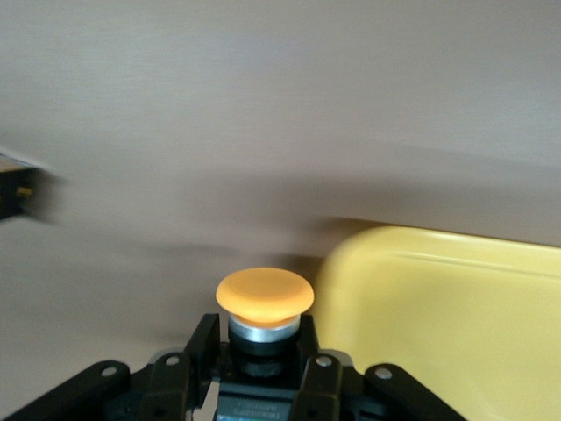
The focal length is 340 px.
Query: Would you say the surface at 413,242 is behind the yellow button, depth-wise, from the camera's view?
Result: Yes
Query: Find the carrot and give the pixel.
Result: I don't see a carrot.
